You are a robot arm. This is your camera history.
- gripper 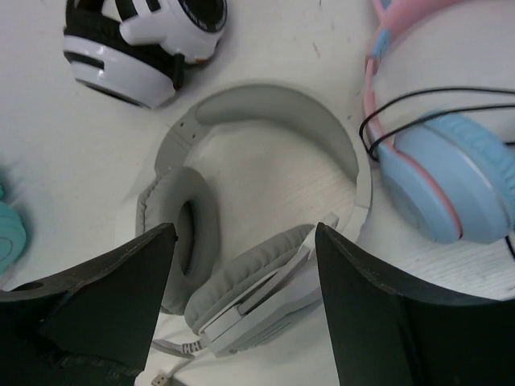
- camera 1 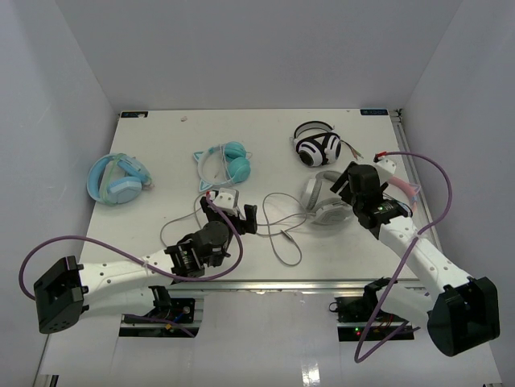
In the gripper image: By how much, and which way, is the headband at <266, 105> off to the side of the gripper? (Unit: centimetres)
1.2 cm to the right
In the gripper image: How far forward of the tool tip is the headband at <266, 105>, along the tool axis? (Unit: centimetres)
13.6 cm
